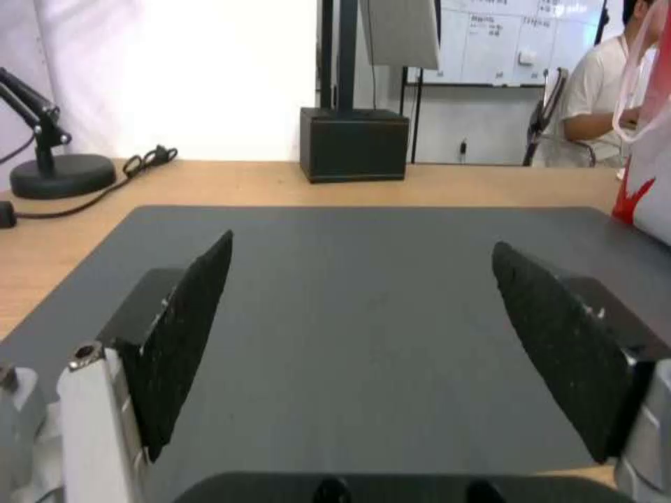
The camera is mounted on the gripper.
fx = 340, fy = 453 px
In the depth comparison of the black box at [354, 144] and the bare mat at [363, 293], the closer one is the bare mat.
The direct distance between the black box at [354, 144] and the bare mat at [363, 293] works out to thirty-four centimetres.
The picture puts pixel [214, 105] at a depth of seventy-five centimetres.
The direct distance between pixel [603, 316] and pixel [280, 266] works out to thirty-five centimetres.
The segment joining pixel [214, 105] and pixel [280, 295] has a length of fifty-two centimetres.
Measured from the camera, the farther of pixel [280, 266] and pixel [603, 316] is pixel [280, 266].
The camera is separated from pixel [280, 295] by thirty-six centimetres.
